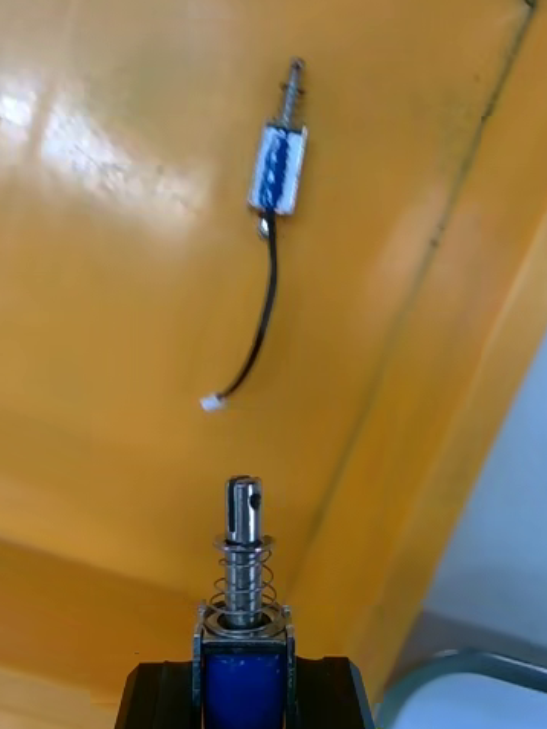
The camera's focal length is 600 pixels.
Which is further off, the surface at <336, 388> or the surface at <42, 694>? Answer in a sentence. Measured from the camera, the farther of the surface at <336, 388> and the surface at <42, 694> is the surface at <336, 388>.
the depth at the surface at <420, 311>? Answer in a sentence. The distance between the lens and the surface at <420, 311> is 23.2 centimeters.
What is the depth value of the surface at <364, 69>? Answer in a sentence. Along the camera's viewing axis, the surface at <364, 69> is 22.2 centimeters out.
